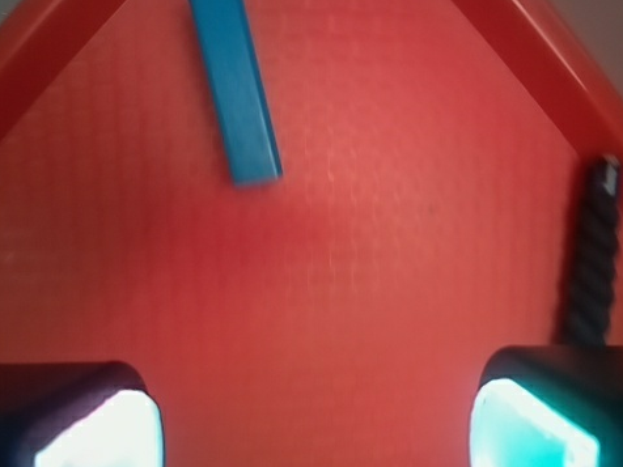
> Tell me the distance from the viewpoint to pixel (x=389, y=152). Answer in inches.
7.2 in
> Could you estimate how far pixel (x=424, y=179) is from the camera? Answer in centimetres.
18.8 cm
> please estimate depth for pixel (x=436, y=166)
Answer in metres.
0.189 m
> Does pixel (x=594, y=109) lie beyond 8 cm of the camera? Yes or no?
yes
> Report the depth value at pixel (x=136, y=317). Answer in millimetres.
175 mm
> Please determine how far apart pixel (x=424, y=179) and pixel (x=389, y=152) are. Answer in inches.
0.8 in
